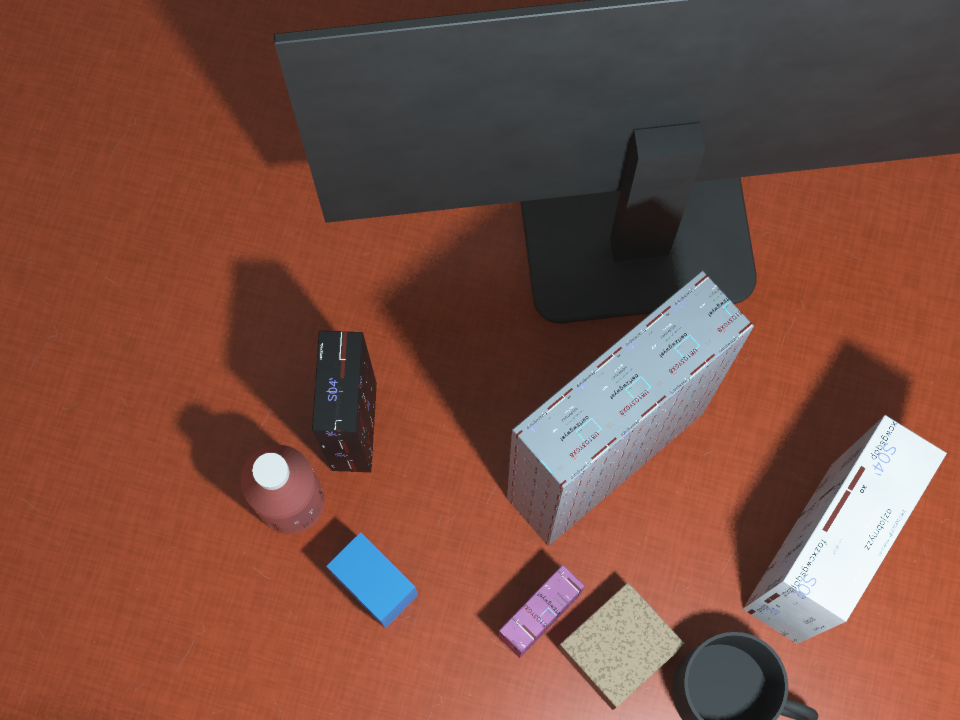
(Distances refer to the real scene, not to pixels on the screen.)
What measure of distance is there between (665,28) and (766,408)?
51.2 centimetres

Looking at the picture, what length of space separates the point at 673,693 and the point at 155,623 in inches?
19.04

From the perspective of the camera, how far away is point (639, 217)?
4.834 ft

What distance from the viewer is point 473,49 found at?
1.16 meters

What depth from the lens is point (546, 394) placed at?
1568mm

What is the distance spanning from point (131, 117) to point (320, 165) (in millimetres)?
387

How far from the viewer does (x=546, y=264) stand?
1.59 m

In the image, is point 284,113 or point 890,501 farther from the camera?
point 284,113

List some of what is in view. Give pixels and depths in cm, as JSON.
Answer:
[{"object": "mug", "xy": [734, 682], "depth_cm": 149.4}]

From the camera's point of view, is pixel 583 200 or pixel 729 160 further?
pixel 583 200

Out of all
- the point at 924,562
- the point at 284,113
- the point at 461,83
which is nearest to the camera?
the point at 461,83

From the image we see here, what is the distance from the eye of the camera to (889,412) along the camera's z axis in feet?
5.13

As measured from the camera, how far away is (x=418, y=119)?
4.162ft

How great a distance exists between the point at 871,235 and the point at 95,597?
827 mm

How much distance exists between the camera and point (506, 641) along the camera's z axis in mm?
1471

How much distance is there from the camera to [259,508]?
1427 mm

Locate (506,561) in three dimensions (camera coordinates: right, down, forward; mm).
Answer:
(25, 189, 1527)

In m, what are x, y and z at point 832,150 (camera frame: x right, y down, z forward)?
(0.312, -0.186, 1.440)
